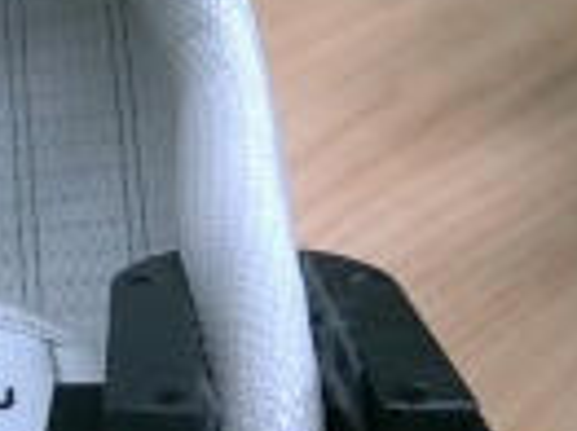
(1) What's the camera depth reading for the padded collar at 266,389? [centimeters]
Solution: 8 cm.
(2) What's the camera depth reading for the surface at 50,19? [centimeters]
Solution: 17 cm.
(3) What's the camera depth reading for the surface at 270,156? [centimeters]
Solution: 10 cm.
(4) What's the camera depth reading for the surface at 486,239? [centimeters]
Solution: 31 cm.
